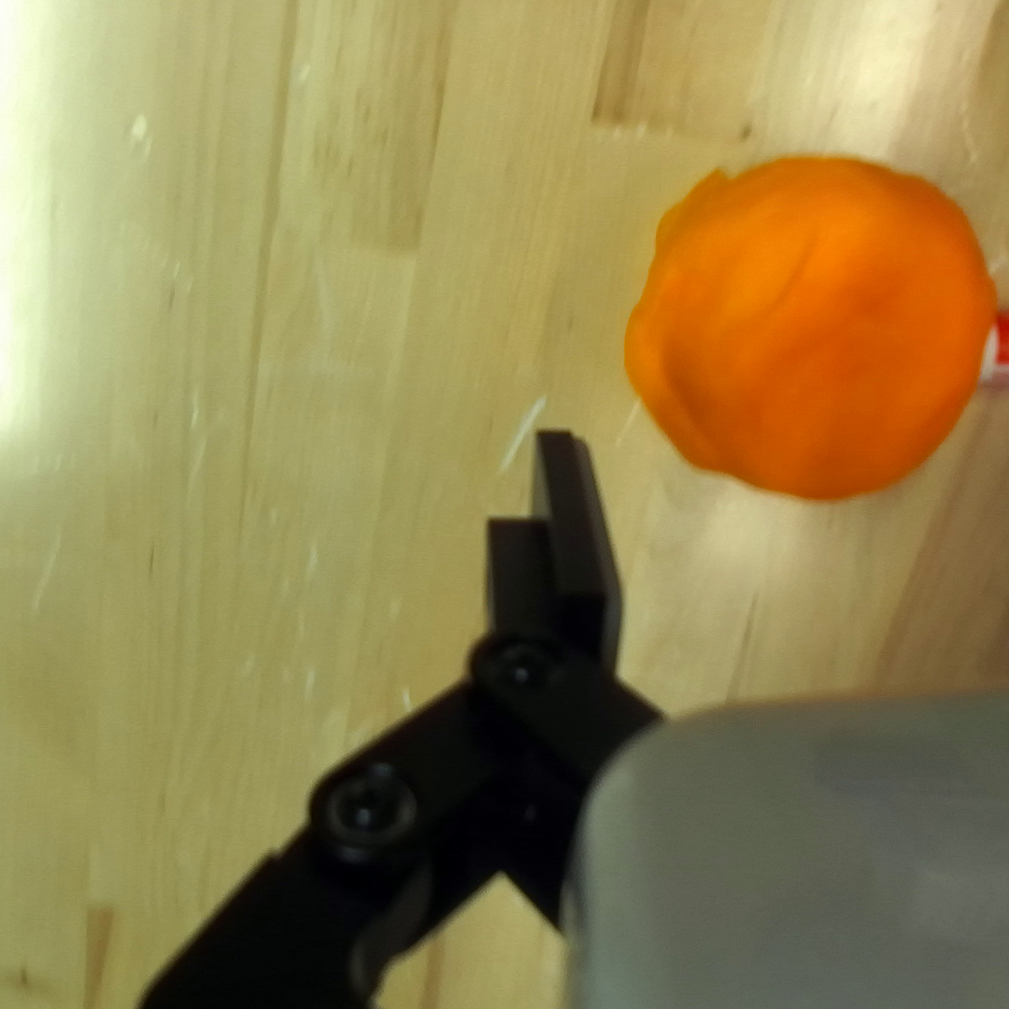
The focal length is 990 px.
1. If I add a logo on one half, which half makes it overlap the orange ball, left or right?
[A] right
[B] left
A
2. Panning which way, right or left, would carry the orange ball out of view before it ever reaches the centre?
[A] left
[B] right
A
